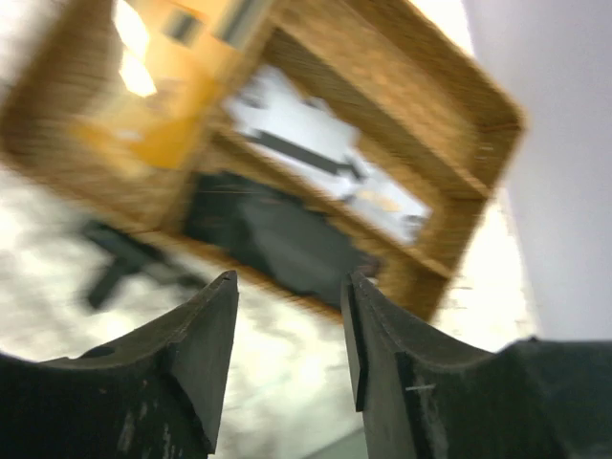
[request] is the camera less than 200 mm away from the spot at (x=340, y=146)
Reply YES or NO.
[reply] NO
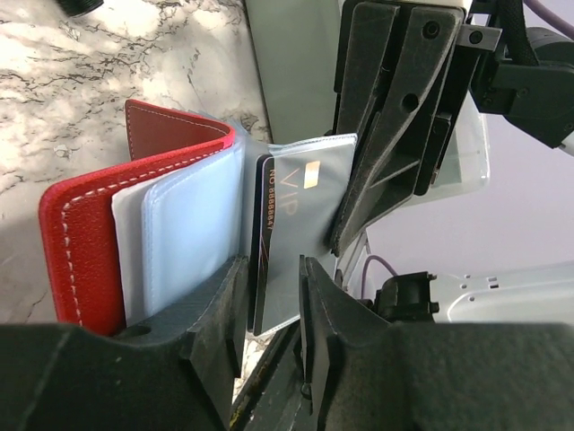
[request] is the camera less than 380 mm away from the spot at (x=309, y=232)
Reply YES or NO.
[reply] YES
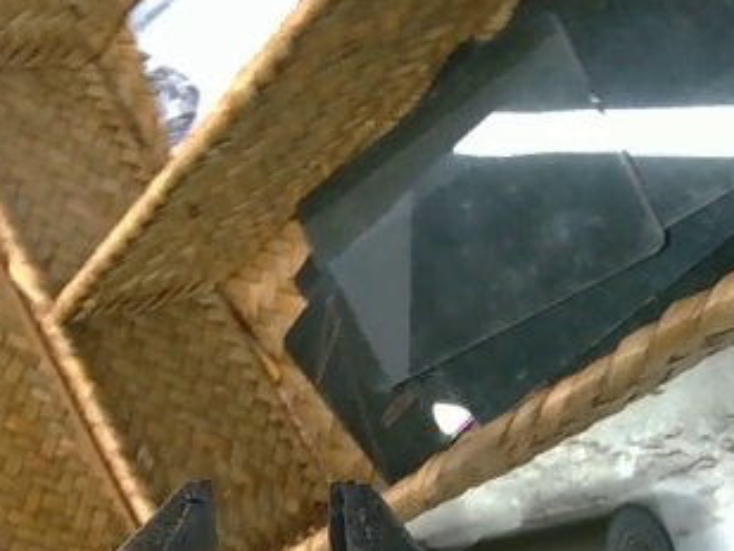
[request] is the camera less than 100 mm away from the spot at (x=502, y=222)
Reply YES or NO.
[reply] NO
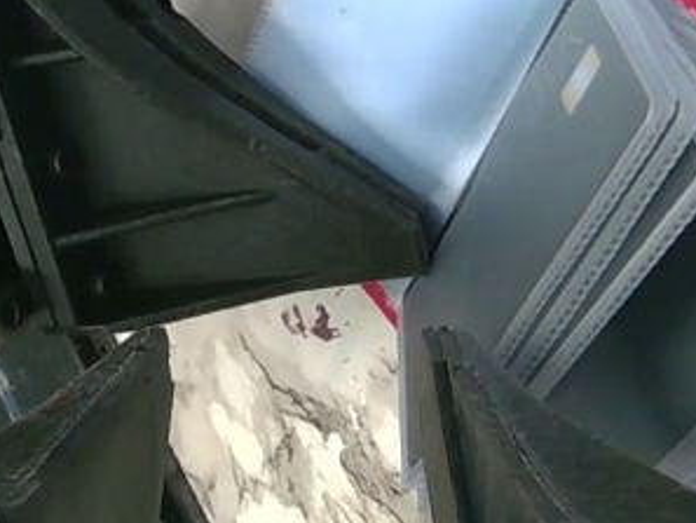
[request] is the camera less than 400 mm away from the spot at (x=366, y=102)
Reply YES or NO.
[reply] YES
